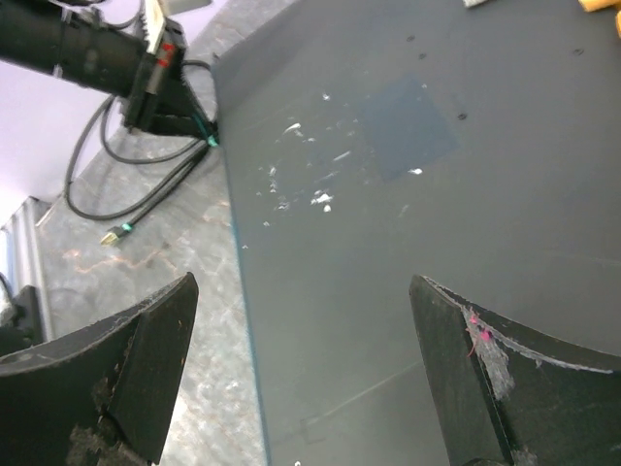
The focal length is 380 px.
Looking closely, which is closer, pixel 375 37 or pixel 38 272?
pixel 375 37

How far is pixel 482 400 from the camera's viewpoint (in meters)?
0.09

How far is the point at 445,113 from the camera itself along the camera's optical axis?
248 mm

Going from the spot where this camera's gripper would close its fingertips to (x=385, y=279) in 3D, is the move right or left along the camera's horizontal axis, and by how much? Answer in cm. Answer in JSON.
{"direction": "right", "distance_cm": 4.8}

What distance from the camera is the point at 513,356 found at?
7.7cm

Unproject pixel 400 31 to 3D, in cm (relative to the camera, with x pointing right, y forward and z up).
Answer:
(7.3, 29.8, 16.0)

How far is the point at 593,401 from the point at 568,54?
0.24 meters

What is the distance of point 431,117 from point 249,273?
0.17 metres

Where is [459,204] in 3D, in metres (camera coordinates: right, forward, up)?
(0.088, 0.220, 0.017)

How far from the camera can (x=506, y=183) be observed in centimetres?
21.1

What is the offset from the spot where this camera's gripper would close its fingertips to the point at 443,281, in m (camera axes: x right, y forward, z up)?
(0.076, 0.059, -0.005)

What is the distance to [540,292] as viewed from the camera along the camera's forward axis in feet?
0.60

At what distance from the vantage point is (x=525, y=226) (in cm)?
19.7

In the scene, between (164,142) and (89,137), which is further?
(89,137)

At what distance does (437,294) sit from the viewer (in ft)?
0.40

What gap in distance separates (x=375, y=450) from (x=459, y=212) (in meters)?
0.14

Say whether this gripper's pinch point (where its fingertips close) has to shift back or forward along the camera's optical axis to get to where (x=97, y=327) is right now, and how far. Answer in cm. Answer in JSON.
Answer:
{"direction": "back", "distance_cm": 5.3}

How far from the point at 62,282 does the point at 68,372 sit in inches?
19.92

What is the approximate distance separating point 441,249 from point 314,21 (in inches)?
10.42

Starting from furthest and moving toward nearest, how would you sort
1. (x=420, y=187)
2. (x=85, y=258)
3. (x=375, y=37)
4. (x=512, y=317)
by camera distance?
(x=85, y=258) → (x=375, y=37) → (x=420, y=187) → (x=512, y=317)

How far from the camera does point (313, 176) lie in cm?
28.5

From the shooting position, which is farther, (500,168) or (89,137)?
(89,137)

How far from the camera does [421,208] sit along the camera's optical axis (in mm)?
231

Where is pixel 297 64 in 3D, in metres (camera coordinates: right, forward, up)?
(-0.010, 0.347, 0.156)

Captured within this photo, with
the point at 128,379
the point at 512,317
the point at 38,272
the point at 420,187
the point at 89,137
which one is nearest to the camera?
the point at 128,379

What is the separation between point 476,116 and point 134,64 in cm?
28.4

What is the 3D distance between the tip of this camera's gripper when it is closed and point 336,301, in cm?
9.2
